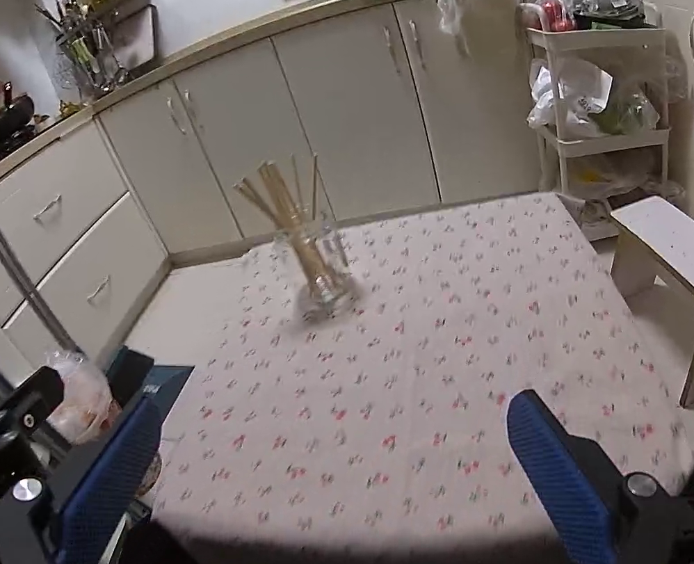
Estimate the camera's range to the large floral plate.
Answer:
Not in view
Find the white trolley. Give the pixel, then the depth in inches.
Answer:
(x=603, y=120), 35.6 inches
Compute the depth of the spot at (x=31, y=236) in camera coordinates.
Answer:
Around 41.8 inches
